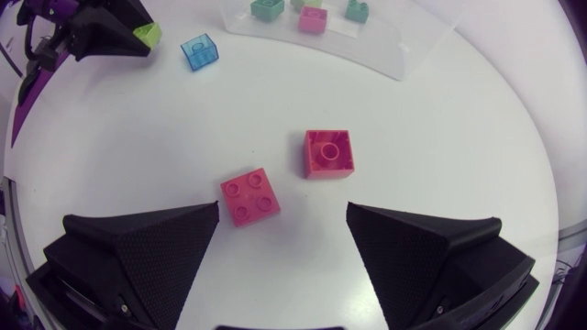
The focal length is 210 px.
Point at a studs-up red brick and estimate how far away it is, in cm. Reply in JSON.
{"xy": [249, 194], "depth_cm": 13.4}
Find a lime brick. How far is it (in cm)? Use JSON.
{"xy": [149, 37], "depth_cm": 15.3}
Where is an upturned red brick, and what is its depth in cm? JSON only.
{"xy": [327, 152], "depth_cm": 15.0}
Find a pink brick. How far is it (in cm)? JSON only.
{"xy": [312, 18], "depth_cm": 17.3}
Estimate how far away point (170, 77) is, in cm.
19.2
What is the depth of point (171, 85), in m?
0.188
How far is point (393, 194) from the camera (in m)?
0.155
